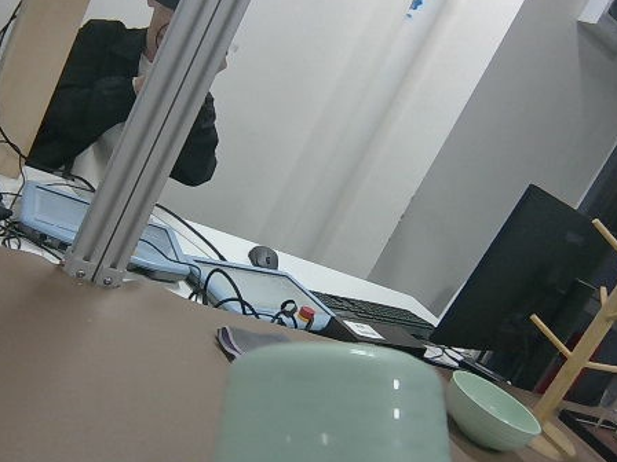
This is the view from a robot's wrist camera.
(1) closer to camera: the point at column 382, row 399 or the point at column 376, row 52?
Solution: The point at column 382, row 399.
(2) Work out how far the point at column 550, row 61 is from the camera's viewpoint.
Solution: 2.587 m.
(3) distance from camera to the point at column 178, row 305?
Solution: 0.791 m.
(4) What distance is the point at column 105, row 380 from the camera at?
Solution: 0.566 m.
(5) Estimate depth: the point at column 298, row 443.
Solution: 0.131 m.
